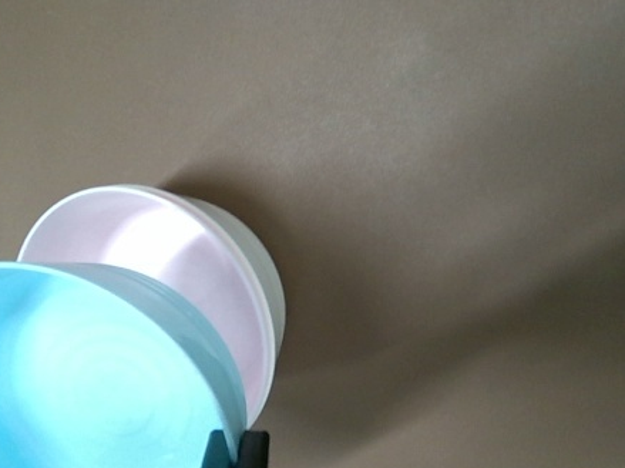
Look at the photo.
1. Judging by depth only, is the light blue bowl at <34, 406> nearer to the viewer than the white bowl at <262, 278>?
Yes.
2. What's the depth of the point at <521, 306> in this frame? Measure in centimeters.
21.9 cm.
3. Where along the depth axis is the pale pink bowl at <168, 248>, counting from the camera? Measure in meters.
0.251 m.
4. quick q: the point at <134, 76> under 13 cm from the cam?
No.
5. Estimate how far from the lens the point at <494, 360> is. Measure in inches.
8.9 in.
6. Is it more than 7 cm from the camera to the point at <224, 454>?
Yes.
